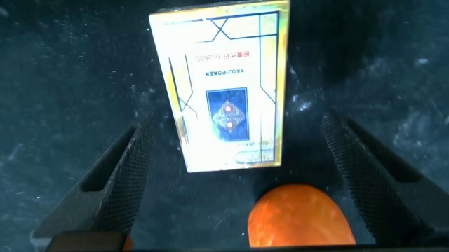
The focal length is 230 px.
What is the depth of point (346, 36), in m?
0.12
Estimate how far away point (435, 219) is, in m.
0.06
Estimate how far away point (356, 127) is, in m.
0.10
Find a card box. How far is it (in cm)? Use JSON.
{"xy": [224, 94], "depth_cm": 11.6}
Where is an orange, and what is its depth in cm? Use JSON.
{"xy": [300, 218], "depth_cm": 13.6}
